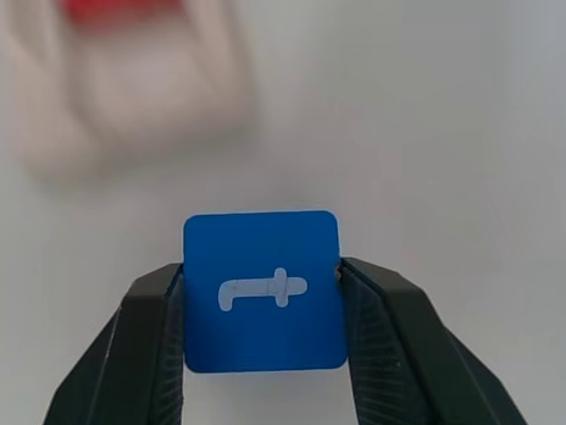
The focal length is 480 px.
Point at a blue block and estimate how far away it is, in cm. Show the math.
Location: (262, 298)
Edges: (260, 214), (266, 370)
Apparent size = sqrt((266 - 260)^2 + (370 - 214)^2) = 156 px
True size: about 3.1 cm
Distance = focal length * true size / apparent size = 480 * 3.1 / 156 = 9.5 cm
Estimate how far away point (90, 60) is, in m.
0.14
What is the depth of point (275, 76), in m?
0.15
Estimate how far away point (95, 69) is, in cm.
14.0
